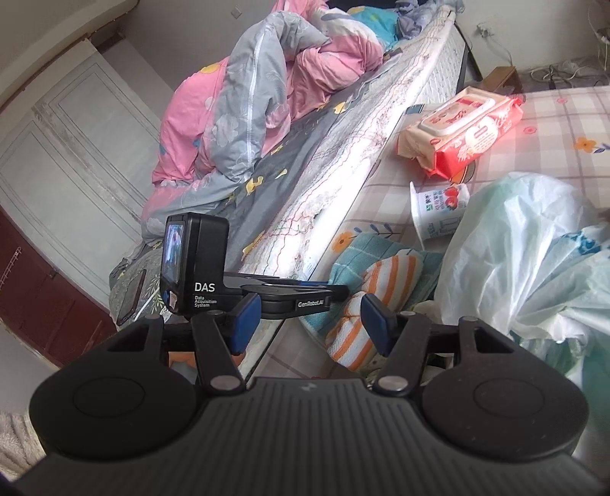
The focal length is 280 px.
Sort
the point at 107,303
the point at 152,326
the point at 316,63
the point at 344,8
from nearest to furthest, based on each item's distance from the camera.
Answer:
the point at 152,326
the point at 316,63
the point at 344,8
the point at 107,303

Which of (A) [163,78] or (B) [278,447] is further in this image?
(A) [163,78]

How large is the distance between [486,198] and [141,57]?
3947mm

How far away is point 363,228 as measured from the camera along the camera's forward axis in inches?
15.75

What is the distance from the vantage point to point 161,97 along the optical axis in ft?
9.325

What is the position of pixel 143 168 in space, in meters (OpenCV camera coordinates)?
(-1.565, -0.596, 2.291)

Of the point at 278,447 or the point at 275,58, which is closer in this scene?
the point at 278,447

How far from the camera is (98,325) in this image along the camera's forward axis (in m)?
1.967

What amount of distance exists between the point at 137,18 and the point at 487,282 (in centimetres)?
379.1

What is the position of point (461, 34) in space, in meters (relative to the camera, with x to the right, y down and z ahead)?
(0.885, -1.164, 1.205)

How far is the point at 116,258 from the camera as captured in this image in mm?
2160

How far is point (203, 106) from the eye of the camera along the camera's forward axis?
3.292ft

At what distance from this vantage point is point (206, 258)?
0.207 meters

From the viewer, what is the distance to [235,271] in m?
0.431

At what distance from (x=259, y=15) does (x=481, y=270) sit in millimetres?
2440

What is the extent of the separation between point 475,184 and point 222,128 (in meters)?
0.752

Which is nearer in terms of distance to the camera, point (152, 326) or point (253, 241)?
point (152, 326)

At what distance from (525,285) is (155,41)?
3.683m

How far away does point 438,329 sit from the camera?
0.276 ft

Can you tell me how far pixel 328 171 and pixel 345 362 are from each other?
0.302m

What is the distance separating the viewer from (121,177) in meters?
2.153

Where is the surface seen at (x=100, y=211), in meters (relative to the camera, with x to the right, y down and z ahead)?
(-1.873, -0.189, 2.041)

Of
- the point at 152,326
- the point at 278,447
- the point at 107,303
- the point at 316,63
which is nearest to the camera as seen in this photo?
the point at 278,447
